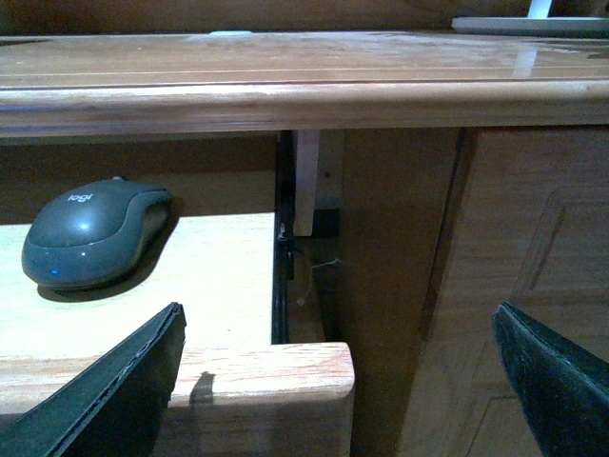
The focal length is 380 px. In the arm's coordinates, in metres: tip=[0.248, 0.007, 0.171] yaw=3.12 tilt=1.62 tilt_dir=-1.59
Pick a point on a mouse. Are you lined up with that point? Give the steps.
Mouse: at (89, 237)
Spot straight below the gripper: (333, 394)
Offset right in the picture ≈ -0.106 m
Offset up in the picture ≈ 0.071 m
Picture right, in the arm's axes = (cos(yaw), sin(yaw)) = (cos(3.12), sin(3.12)) = (-1.000, 0.022)
Picture up, in the arm's axes = (-sin(yaw), cos(yaw)) = (-0.022, -1.000)
Move = offset right × picture right + offset up × picture up = -0.106 × (-1.000, 0.022) + 0.071 × (-0.022, -1.000) = (0.104, -0.073) m
Target = tip + move = (0.248, 0.007) + (0.104, -0.073) = (0.352, -0.066) m
Distance to move = √(0.104² + (-0.073)²) = 0.127 m
Lined up (within 0.02 m)? 0.127 ≥ 0.02, so no
